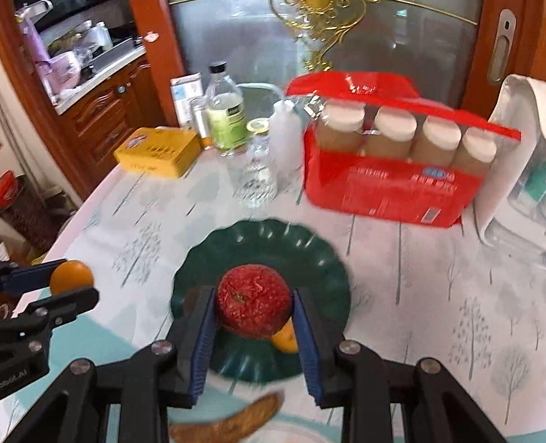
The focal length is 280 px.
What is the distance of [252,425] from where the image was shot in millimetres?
245

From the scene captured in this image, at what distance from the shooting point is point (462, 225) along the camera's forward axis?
0.425m

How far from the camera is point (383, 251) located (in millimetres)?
409

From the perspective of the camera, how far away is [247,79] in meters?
0.538

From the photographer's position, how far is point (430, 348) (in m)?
0.307

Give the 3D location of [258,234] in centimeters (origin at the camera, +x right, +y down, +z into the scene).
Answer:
(-2.2, 2.0, 41.9)

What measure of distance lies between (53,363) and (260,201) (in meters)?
0.462

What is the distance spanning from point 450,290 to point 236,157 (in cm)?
47.5

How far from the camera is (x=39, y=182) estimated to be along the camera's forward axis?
110.6 centimetres

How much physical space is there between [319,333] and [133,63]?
1752mm

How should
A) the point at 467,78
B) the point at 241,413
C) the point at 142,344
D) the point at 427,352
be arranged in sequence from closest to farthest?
the point at 241,413
the point at 427,352
the point at 142,344
the point at 467,78

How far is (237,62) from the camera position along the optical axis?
51.5cm

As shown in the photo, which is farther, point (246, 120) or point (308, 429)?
point (246, 120)

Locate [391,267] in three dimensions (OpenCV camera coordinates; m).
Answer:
(0.181, 0.069, 0.391)

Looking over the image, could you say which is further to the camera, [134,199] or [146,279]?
[134,199]

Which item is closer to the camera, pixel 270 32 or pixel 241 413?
pixel 241 413

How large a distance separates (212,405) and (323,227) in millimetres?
313

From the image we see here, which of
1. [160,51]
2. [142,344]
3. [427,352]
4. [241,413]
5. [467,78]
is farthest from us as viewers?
[160,51]

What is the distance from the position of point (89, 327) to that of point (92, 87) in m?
1.275

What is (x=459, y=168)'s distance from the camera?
307 mm

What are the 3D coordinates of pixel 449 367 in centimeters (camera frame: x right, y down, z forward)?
(24.8, 20.0, 28.5)

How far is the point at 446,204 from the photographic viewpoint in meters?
0.364

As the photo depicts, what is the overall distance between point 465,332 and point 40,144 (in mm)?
1674
